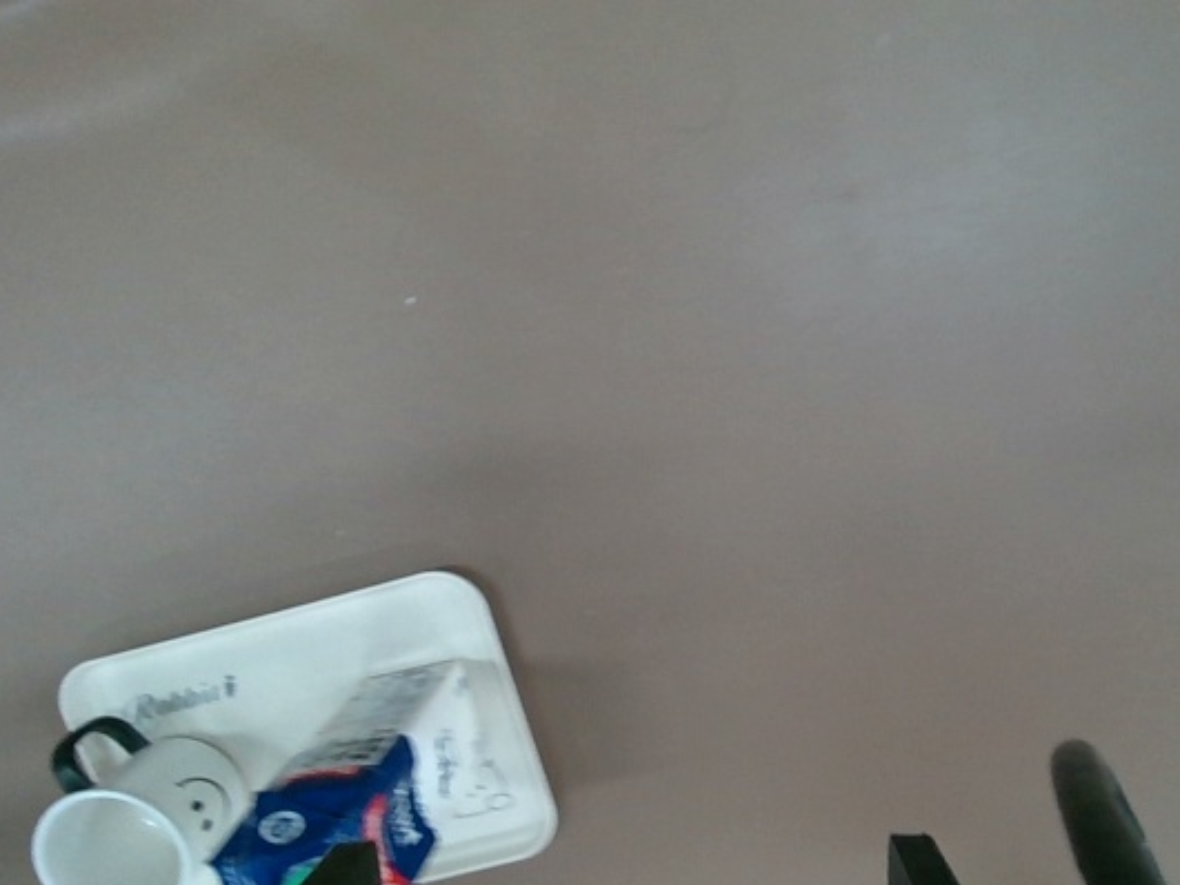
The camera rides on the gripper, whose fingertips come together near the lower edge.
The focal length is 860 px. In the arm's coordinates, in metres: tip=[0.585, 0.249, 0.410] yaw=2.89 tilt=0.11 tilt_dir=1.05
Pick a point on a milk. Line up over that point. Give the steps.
Milk: pixel (330, 812)
Going straight down, the gripper lands at: (687, 490)
Offset right in the image ≈ -0.174 m
Offset up in the image ≈ -0.129 m
Image right, in the arm's axes = (cos(yaw), sin(yaw)) = (cos(2.89), sin(2.89)) = (-0.969, 0.249)
Image up, in the arm's axes = (-sin(yaw), cos(yaw)) = (-0.249, -0.969)
Move = offset right · image right + offset up · image up = -0.174 · (-0.969, 0.249) + (-0.129) · (-0.249, -0.969) = (0.201, 0.082) m
New position = tip + move = (0.585, 0.249) + (0.201, 0.082) = (0.786, 0.331) m
Distance to move = √(0.201² + 0.082²) = 0.217 m
Already lined up (within 0.02 m)? 0.217 ≥ 0.02, so no
